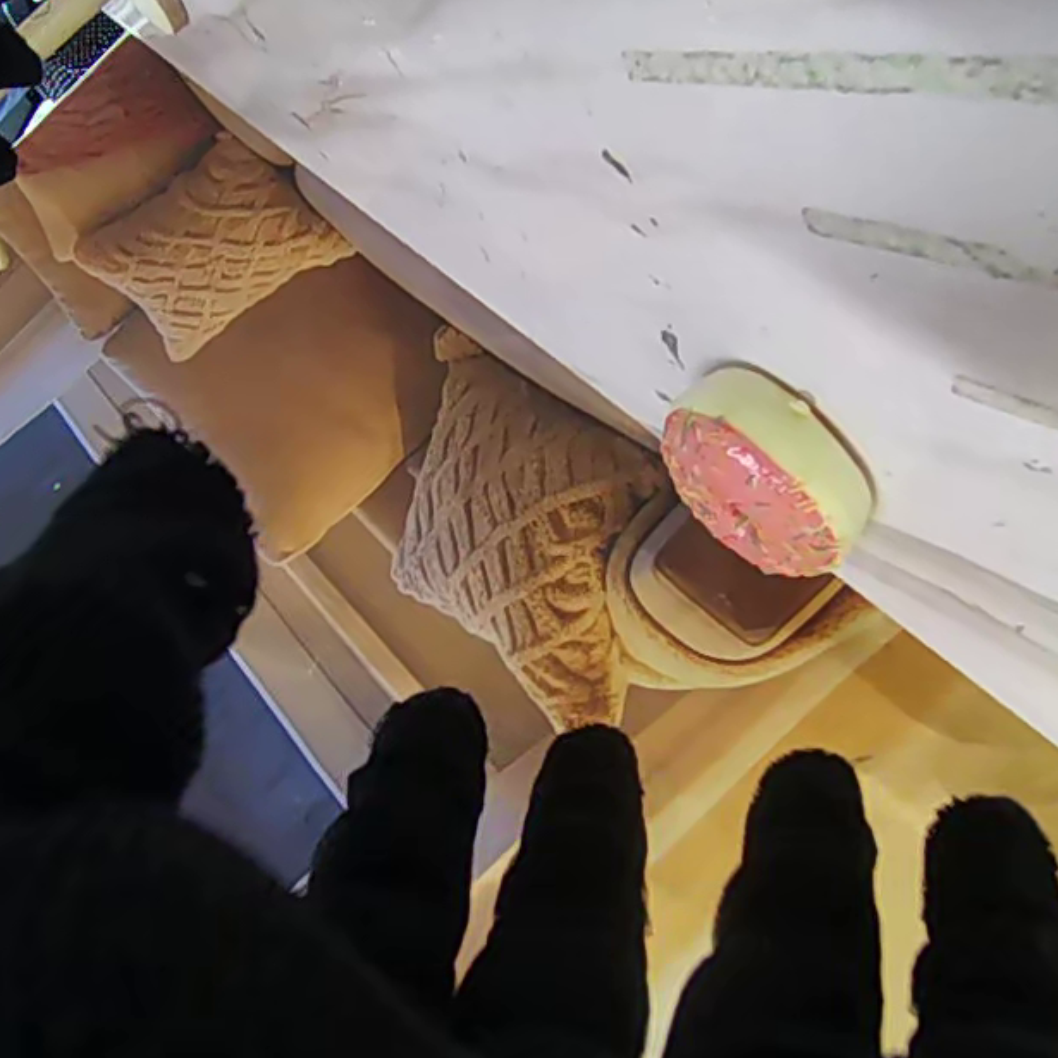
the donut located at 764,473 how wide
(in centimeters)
7.6
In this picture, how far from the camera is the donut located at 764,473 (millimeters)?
306
